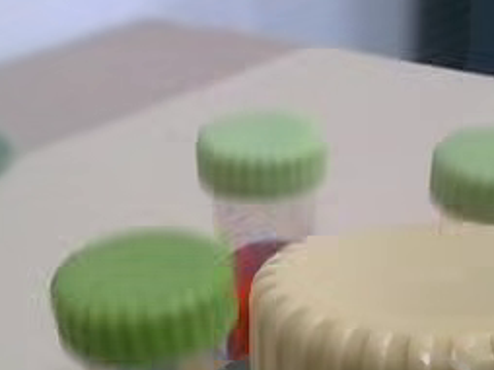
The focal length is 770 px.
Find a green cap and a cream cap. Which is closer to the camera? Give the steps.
Green cap: at (146, 296), depth ~ 13.9 cm
Cream cap: at (426, 355), depth ~ 5.7 cm
Comparison: 5.7 < 13.9
Closer to the camera: cream cap
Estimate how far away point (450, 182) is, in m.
0.18
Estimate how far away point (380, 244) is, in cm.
7.4
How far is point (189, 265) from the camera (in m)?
0.15
